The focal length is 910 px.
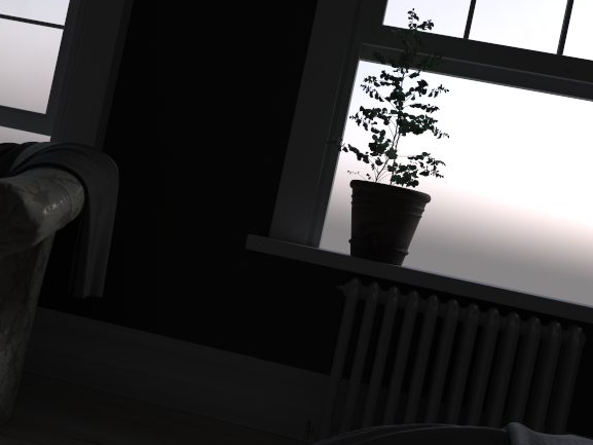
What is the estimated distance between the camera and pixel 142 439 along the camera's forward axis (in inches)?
147

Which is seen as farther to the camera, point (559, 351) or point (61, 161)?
point (559, 351)

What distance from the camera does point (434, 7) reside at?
4298 millimetres

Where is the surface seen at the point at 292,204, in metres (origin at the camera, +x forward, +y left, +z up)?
(4.28, 0.02, 0.09)

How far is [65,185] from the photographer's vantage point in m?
3.05

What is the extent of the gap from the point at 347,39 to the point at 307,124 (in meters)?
0.44

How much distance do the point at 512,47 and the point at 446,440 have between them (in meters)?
2.91

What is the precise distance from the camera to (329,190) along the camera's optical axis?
430 centimetres

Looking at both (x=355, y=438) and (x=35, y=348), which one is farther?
(x=35, y=348)

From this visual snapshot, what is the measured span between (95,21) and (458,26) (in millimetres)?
1748

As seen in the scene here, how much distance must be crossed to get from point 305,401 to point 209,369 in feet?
1.61

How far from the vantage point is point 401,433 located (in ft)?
5.51

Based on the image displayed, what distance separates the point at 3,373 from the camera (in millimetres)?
3301

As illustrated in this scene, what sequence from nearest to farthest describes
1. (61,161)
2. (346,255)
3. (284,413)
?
(61,161)
(346,255)
(284,413)

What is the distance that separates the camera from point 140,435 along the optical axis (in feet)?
12.5

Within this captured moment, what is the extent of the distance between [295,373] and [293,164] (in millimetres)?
1001

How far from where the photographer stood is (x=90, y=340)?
4.49 metres

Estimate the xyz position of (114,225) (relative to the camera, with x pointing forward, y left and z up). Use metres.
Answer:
(4.51, 0.91, -0.02)

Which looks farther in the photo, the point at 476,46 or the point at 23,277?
the point at 476,46

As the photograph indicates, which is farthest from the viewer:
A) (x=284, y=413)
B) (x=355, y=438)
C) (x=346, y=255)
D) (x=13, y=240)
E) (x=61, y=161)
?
(x=284, y=413)

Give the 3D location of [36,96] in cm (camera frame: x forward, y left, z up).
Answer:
(454, 132, 64)

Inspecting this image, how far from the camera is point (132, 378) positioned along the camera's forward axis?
14.6 ft

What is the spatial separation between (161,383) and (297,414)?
676 mm
